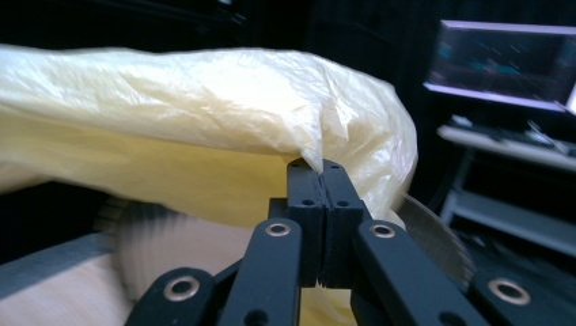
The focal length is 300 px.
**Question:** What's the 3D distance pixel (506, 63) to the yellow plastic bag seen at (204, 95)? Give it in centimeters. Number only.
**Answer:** 177

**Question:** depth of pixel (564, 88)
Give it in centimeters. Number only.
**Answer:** 134

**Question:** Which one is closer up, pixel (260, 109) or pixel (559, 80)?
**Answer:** pixel (260, 109)

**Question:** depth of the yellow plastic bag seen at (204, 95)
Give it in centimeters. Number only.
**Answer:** 13

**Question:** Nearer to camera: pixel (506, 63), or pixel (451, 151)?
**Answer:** pixel (506, 63)

